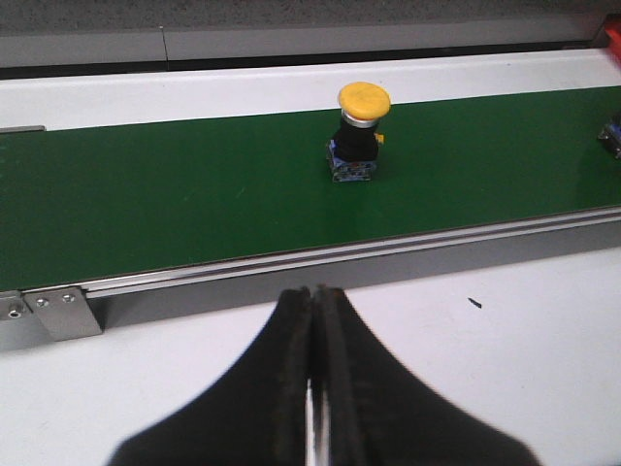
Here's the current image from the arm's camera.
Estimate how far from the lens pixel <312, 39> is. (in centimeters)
57 centimeters.
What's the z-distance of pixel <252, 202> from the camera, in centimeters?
36 centimeters.
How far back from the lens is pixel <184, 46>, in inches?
21 inches.
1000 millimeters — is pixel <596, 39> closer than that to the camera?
Yes.
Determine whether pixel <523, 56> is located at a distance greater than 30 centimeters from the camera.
Yes.
